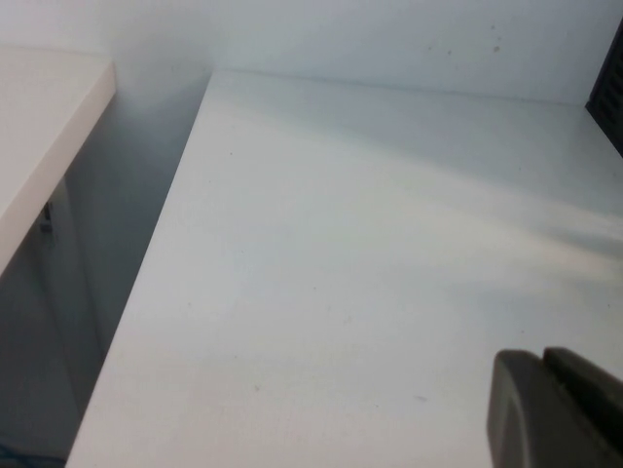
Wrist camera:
Estimate how far from the lens the bench located at column 369, row 274 is.
A) 0.792 m
B) 1.728 m
C) 0.167 m
D) 0.363 m
Answer: D
Estimate how far from the lens the spot at column 562, row 361 is.
A) 0.053 m
B) 0.104 m
C) 0.027 m
D) 0.014 m
Answer: B
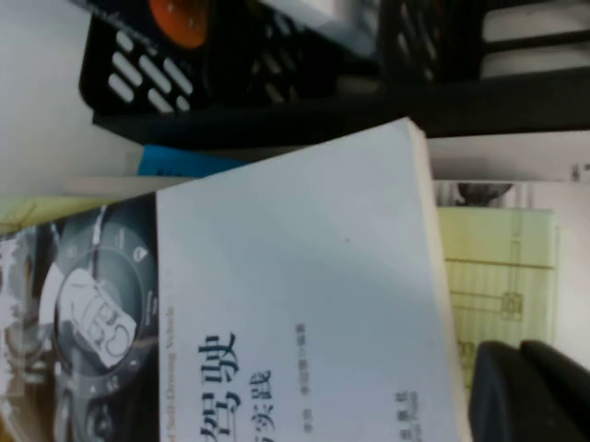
Estimate how far from the lens the pale yellow-green book located at column 502, row 285 is.
A) 0.078 m
B) 0.163 m
C) 0.341 m
D) 0.037 m
Answer: B
Estimate how far from the lens the spot at column 62, row 93 is.
A) 0.437 m
B) 0.834 m
C) 1.595 m
D) 0.228 m
Answer: A
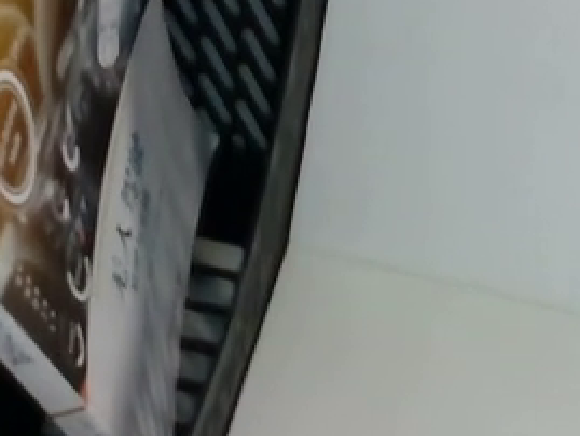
Estimate how far from the lens the stand located at column 257, row 247 is.
A) 0.266 m
B) 0.489 m
C) 0.898 m
D) 1.648 m
Answer: B
Estimate how far from the lens the spot at column 525, row 199 is.
A) 0.604 m
B) 1.151 m
C) 2.192 m
D) 0.317 m
Answer: A
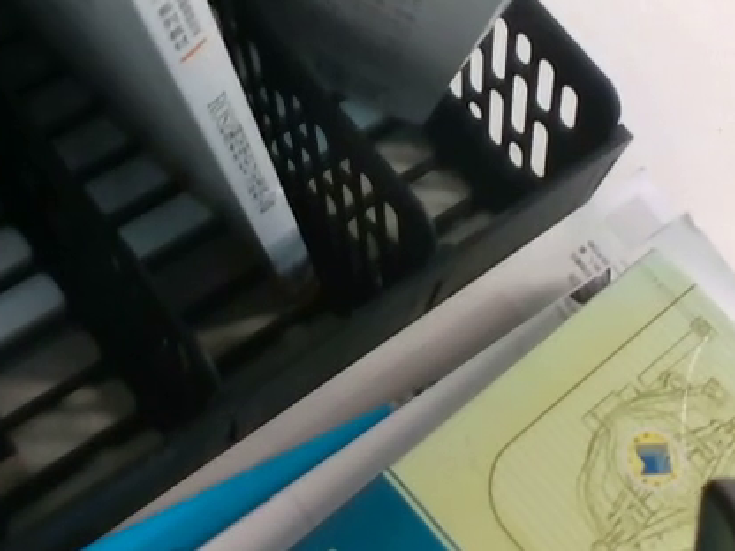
Estimate how far from the lens the spot at column 527, row 359 is.
A) 0.153 m
B) 0.337 m
Answer: B
Estimate how far from the lens the yellow-green book located at column 599, row 463 is.
A) 0.181 m
B) 0.056 m
C) 0.101 m
D) 0.325 m
Answer: D
